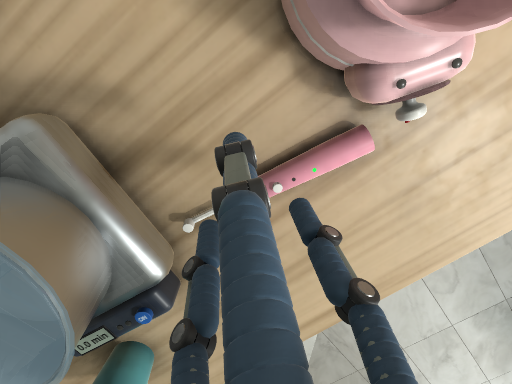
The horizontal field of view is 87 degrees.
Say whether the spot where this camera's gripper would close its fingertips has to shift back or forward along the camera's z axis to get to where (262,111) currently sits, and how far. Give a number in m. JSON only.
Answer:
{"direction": "forward", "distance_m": 0.092}

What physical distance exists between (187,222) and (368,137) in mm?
202

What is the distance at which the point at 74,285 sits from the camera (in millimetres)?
202

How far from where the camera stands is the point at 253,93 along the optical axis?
0.858ft

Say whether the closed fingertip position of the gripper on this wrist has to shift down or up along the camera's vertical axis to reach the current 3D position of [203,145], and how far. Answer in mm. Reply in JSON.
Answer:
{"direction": "up", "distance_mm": 57}

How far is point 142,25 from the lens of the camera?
0.24 metres

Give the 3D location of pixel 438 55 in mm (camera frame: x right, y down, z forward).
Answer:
(130, -98, 192)

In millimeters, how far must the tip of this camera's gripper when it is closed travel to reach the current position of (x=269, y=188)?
98

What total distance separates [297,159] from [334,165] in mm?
36

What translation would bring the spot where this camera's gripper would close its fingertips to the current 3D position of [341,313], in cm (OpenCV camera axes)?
(4.4, 4.9, -4.9)

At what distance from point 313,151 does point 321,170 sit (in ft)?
0.07

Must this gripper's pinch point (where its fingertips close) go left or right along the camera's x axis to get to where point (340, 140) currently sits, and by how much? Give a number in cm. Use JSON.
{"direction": "right", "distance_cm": 8.5}

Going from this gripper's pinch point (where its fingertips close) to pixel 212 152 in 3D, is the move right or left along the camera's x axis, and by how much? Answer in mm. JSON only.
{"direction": "left", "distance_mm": 42}

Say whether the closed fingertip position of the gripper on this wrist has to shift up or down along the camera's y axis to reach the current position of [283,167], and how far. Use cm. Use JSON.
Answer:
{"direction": "up", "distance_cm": 3.3}

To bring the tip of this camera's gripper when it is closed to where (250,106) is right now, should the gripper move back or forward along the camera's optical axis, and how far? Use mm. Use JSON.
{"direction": "forward", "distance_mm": 90}

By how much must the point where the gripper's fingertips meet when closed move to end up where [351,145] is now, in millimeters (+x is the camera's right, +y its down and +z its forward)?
(94, -52, 78)

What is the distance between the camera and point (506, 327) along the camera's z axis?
1.56 metres

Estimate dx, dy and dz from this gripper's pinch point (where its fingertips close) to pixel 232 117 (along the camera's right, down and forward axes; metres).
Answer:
(-0.020, -0.083, 0.094)

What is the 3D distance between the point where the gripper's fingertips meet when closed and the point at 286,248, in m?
0.17

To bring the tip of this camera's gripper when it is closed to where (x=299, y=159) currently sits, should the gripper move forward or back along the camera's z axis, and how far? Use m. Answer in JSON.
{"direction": "forward", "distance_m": 0.090}
